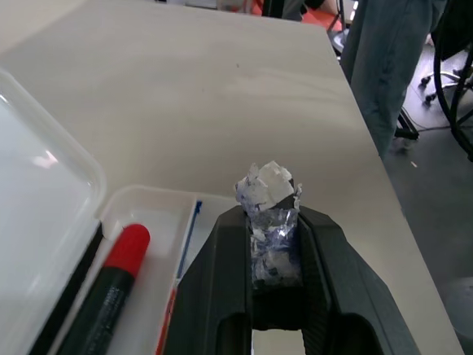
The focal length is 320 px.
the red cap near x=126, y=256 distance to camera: 174 millimetres
